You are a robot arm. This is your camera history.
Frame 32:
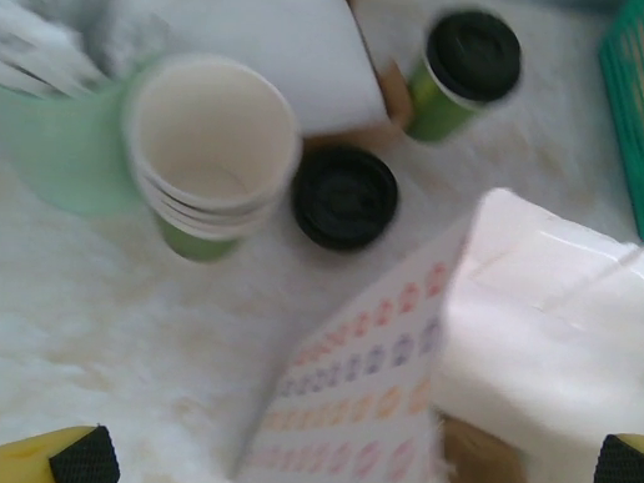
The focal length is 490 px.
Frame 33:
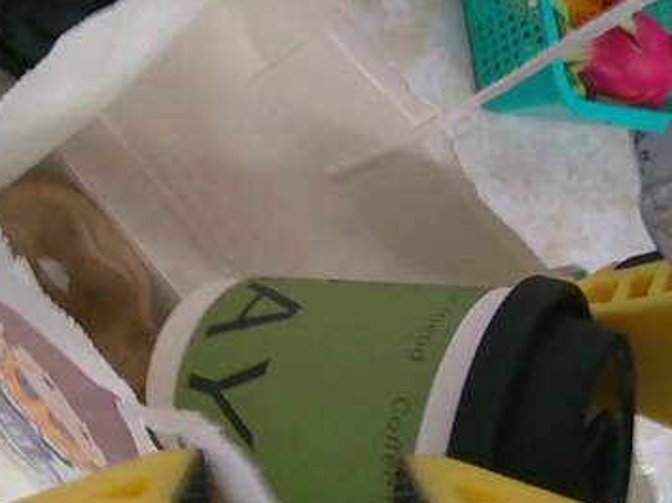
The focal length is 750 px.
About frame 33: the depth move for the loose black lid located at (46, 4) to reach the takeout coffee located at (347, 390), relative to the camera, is closer
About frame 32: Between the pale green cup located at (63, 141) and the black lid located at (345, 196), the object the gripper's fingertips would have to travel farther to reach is the black lid.
